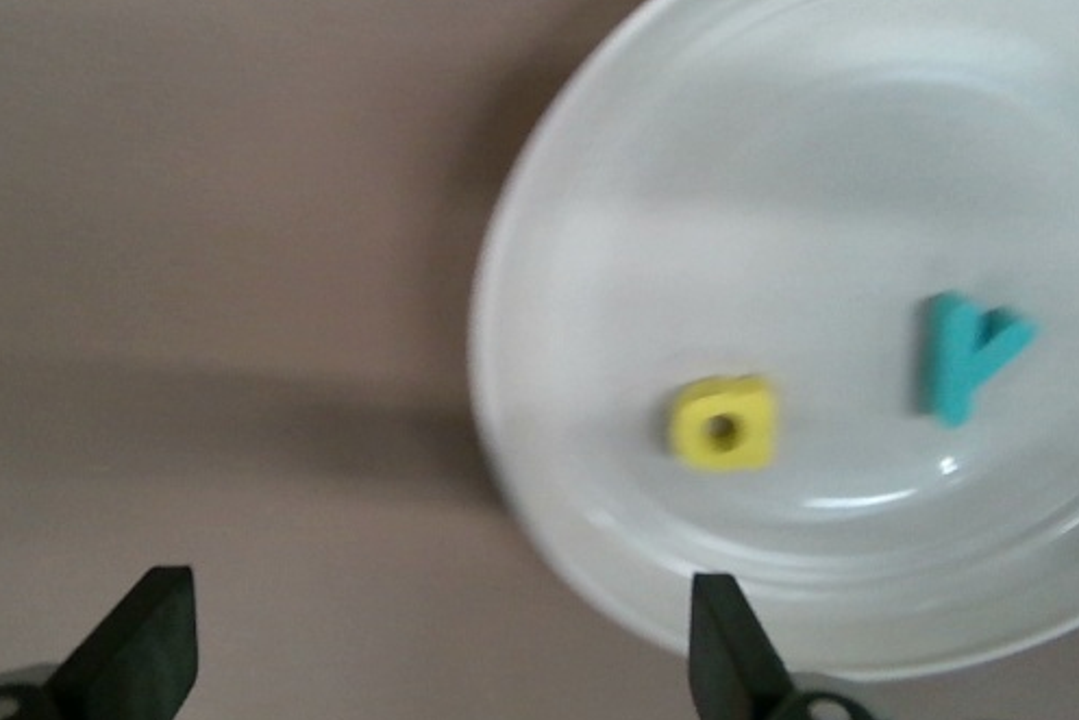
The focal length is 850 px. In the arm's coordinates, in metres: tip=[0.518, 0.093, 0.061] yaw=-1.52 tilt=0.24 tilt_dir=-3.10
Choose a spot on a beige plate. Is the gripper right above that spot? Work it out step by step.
Beige plate: at (544, 238)
Spot straight below the gripper: (462, 422)
Error right in the picture ≈ 0.020 m
Error up in the picture ≈ 0.057 m
Picture right, in the arm's axes = (cos(yaw), sin(yaw)) = (cos(-1.52), sin(-1.52)) = (0.051, -0.999)
Picture up, in the arm's axes = (-sin(yaw), cos(yaw)) = (0.999, 0.051)
Move = error right × picture right + error up × picture up = 0.020 × (0.051, -0.999) + 0.057 × (0.999, 0.051) = (0.058, -0.017) m
New position = tip + move = (0.518, 0.093) + (0.058, -0.017) = (0.576, 0.076) m
Distance to move = √(0.058² + (-0.017)²) = 0.060 m
Lined up (within 0.02 m)? 0.060 ≥ 0.02, so no
